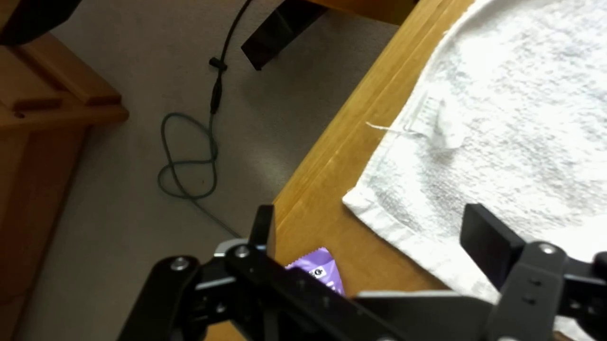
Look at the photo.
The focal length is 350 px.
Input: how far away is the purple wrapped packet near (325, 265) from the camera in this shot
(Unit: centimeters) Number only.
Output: 22.5
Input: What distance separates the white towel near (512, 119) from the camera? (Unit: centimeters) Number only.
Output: 17.2
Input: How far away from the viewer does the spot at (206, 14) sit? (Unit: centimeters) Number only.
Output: 106.2
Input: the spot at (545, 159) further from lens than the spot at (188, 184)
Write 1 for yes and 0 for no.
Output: 0
